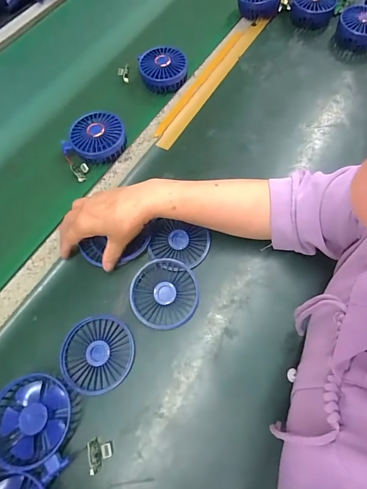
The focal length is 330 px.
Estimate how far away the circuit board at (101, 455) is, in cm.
36.8
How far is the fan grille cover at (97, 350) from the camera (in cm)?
41.2
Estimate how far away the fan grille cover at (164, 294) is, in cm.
44.3
